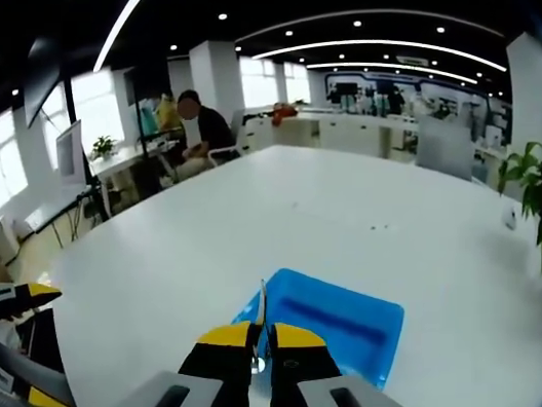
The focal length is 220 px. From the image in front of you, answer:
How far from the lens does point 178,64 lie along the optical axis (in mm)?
3740

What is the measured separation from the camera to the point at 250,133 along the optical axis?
347.4 centimetres

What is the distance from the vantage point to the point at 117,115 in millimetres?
3180

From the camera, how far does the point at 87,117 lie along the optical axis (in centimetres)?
266.9

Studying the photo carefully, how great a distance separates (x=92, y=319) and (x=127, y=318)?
0.270 ft

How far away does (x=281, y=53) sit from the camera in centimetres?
499.1

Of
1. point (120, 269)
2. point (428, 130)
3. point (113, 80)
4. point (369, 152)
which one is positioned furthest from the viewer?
point (113, 80)

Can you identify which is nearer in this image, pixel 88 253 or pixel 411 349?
pixel 411 349

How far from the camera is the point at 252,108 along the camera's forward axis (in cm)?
507.5

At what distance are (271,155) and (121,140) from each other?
3.914 meters

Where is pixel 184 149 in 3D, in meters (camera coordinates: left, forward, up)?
(0.996, 2.322, 0.637)

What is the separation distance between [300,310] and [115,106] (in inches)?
181.51

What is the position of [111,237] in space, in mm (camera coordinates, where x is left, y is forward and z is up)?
(435, 470, -88)

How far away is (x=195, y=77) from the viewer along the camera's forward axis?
360.2cm

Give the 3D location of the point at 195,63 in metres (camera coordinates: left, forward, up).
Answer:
(1.425, 3.421, 2.778)

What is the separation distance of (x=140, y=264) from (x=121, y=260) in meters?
0.064

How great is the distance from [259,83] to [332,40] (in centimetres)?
231.6

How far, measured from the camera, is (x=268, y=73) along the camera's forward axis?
5.338 metres

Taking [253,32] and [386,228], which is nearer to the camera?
[386,228]

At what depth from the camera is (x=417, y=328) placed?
0.205m

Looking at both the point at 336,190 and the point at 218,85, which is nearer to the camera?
the point at 336,190

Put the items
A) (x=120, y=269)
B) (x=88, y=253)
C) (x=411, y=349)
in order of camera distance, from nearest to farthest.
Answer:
(x=411, y=349) → (x=120, y=269) → (x=88, y=253)

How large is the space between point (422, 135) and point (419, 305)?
1.370 m
